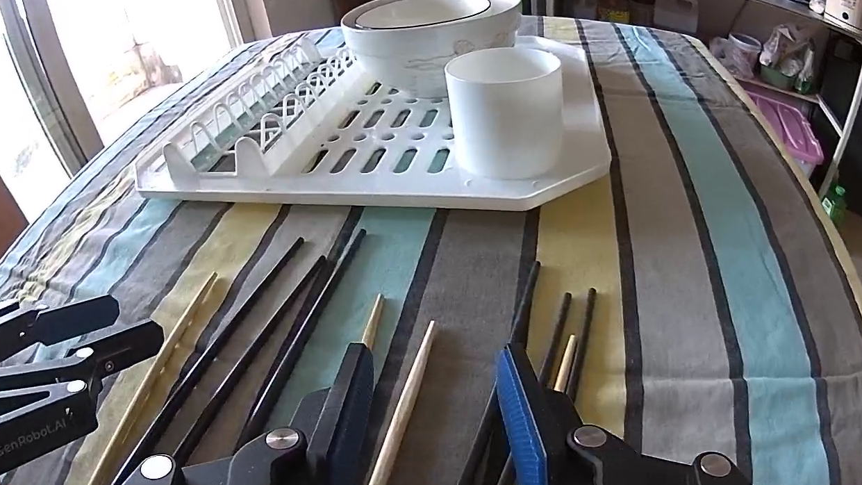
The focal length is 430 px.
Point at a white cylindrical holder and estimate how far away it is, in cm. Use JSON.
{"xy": [505, 92], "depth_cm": 20.6}
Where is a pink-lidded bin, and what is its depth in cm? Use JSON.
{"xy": [787, 120], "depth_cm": 99.4}
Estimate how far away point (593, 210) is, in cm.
23.6
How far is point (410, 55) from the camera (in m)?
0.292
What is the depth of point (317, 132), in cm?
32.8
